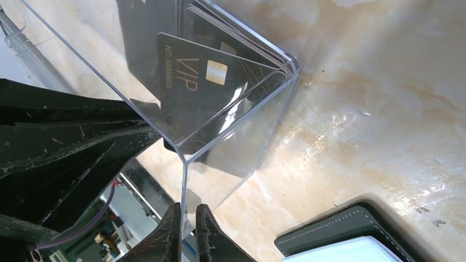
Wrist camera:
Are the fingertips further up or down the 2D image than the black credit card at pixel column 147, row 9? The fingertips are further down in the 2D image.
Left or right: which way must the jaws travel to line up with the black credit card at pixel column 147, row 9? Left, I think.
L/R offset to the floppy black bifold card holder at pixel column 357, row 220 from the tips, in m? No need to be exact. Something like 0.08 m right.
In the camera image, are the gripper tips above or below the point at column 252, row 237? In the camera image, the gripper tips are above the point at column 252, row 237.
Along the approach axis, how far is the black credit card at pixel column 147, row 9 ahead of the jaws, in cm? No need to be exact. The black credit card at pixel column 147, row 9: 10 cm.
